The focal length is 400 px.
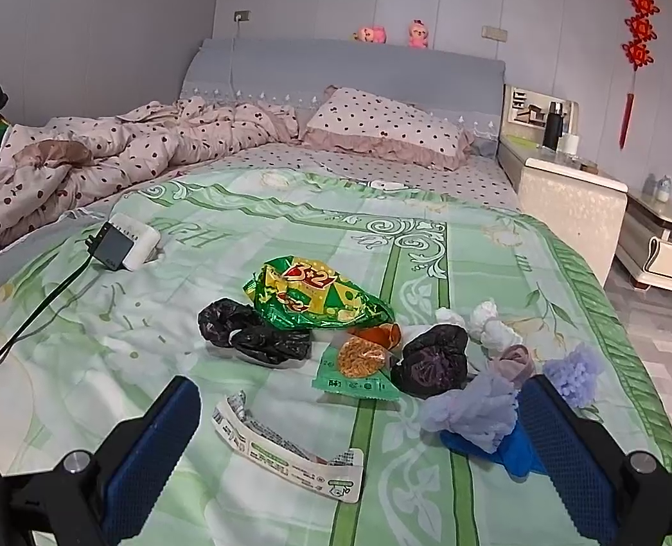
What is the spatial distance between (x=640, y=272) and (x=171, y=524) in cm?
236.7

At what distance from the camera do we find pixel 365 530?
9.02 inches

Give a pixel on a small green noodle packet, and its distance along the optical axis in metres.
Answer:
[359,372], 0.364 metres

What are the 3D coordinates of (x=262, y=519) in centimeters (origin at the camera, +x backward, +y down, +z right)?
(-23.4, 17.2, -5.4)

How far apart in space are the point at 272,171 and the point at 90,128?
30.36 inches

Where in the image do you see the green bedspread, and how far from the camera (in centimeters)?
(256,530), 22.5 centimeters

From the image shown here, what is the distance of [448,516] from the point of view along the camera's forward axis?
0.780 ft

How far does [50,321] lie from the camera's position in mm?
390

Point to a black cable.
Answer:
(5, 349)

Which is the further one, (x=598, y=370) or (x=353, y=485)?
(x=598, y=370)

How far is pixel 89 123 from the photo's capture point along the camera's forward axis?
122.4 cm

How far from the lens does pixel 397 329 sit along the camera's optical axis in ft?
1.434

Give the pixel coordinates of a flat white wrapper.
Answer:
(288, 453)

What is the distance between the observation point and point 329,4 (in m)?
2.160

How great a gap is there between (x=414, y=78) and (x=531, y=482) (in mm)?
2162

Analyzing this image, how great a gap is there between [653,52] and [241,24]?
286.9cm

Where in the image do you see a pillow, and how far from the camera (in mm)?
(391,135), 1711 mm

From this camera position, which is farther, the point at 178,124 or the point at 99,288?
the point at 178,124

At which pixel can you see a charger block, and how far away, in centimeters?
(124, 244), 56.8 centimeters

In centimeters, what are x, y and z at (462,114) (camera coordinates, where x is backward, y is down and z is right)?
(-193.2, -85.9, 67.6)

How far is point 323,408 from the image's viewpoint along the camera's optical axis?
0.344 m

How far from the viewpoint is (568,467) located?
2.86 inches
